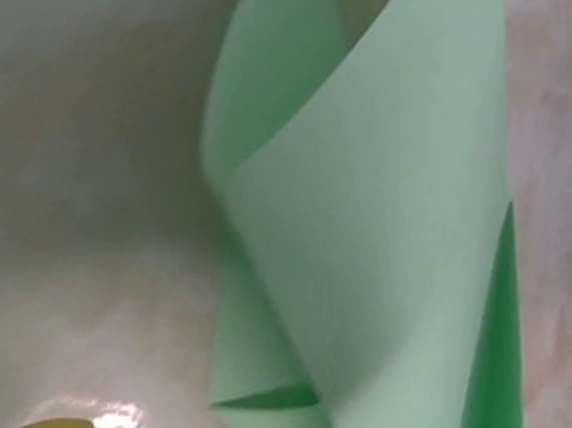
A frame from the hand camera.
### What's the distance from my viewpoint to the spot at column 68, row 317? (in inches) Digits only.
4.3

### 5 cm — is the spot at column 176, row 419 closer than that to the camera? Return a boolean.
false

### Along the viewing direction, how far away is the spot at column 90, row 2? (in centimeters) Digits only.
10.7

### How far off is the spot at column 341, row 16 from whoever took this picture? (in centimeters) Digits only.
14.3

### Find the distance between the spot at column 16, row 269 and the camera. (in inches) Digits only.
4.1

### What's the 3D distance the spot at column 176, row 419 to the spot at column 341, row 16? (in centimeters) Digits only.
7.6

